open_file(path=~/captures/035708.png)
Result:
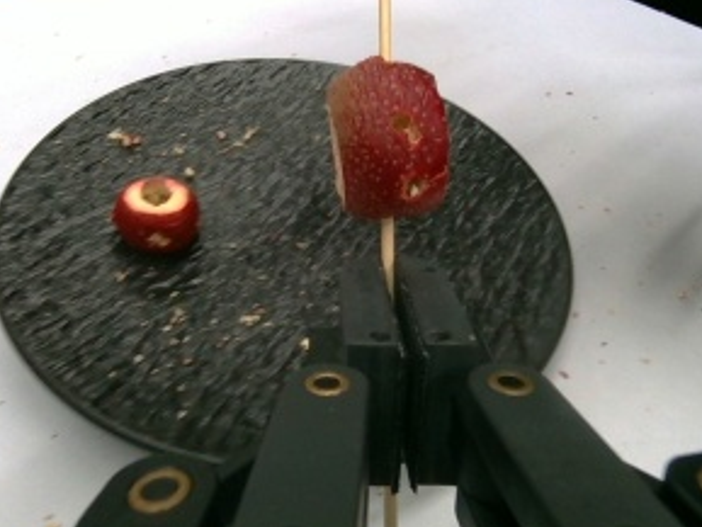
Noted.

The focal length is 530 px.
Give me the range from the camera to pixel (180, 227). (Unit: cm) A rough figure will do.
About 18 centimetres.

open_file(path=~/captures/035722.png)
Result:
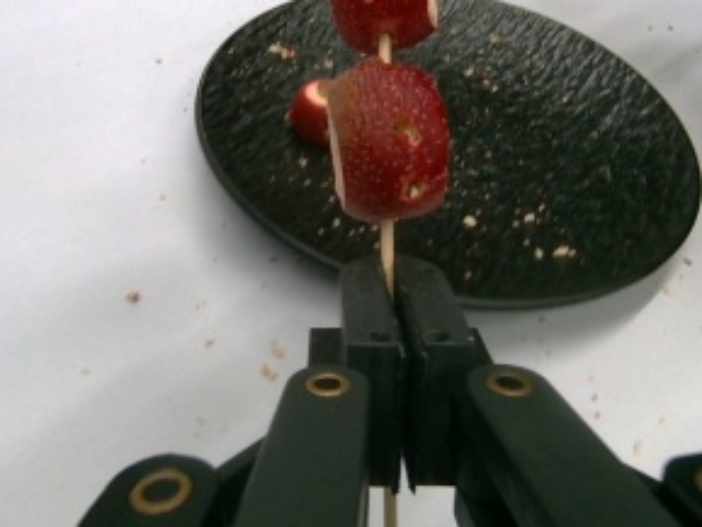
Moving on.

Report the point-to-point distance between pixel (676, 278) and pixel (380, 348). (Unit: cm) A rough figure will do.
About 18 centimetres.

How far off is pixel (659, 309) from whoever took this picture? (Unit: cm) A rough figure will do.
About 20 centimetres.

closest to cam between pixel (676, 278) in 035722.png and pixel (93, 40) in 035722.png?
Pixel (676, 278) in 035722.png.

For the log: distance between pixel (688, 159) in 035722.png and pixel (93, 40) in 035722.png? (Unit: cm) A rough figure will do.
About 29 centimetres.

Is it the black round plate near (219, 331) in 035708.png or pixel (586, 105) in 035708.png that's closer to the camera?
The black round plate near (219, 331) in 035708.png.

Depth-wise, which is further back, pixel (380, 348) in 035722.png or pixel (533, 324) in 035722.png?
Pixel (533, 324) in 035722.png.

